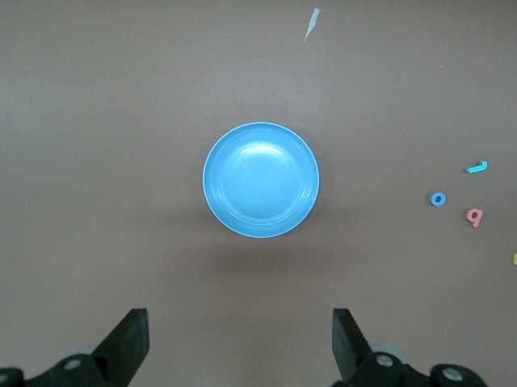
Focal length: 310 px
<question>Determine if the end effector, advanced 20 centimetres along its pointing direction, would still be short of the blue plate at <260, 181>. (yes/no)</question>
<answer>yes</answer>
